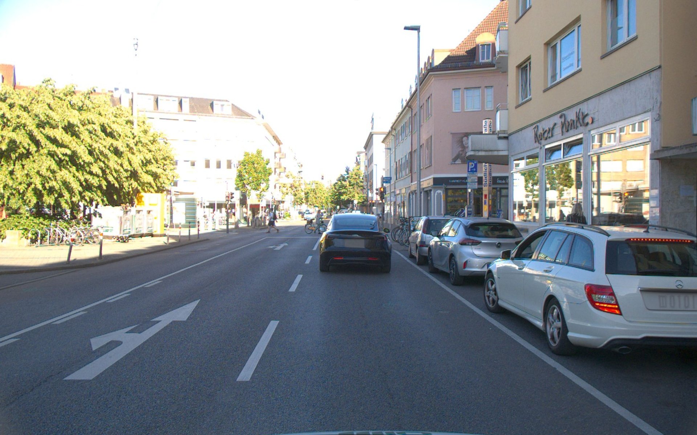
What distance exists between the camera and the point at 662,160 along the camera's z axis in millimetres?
12610

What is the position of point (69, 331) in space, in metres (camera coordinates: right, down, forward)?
(-3.80, 1.49, 7.82)

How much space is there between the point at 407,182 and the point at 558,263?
52.8 meters

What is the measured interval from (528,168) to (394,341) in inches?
622

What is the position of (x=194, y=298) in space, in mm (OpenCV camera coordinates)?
(-2784, 1404, 10218)

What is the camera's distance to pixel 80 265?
1737 cm

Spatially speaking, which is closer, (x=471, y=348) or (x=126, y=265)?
(x=471, y=348)

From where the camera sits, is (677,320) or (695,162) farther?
(695,162)

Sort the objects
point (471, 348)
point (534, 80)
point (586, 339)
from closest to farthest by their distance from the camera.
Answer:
1. point (586, 339)
2. point (471, 348)
3. point (534, 80)

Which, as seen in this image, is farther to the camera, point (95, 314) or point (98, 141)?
point (98, 141)

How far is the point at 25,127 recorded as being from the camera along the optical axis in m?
24.1

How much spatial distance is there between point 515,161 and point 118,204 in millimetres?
21950

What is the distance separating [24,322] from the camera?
846 centimetres

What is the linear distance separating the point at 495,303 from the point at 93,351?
231 inches

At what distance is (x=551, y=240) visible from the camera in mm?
7559

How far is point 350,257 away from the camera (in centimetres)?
1421

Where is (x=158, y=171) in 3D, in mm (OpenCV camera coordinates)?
(-11457, -2363, 34238)

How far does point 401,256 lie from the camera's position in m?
20.1

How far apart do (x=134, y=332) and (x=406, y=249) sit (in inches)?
659

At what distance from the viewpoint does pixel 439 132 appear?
4245 centimetres

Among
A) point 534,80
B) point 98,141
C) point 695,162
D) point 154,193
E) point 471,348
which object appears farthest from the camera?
point 154,193

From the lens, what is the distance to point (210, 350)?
655 cm

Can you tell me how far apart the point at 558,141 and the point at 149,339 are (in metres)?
15.1
